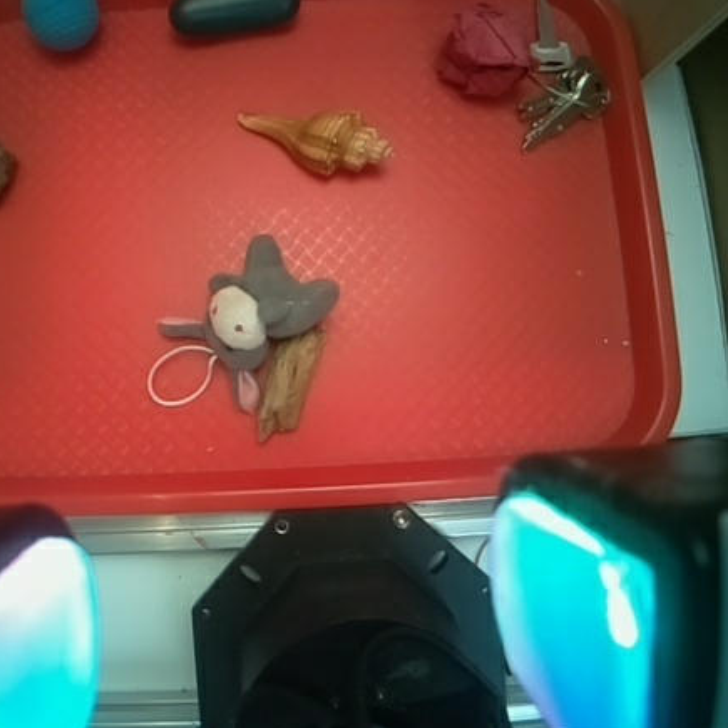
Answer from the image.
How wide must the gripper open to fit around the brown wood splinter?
roughly 2.6 cm
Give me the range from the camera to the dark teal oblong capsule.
The depth is 31.7 cm.
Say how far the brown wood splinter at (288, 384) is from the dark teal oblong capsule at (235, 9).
Close to 22.2 cm.
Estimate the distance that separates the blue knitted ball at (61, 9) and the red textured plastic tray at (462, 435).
The distance is about 33.4 cm.
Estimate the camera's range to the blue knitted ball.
Roughly 30.2 cm.
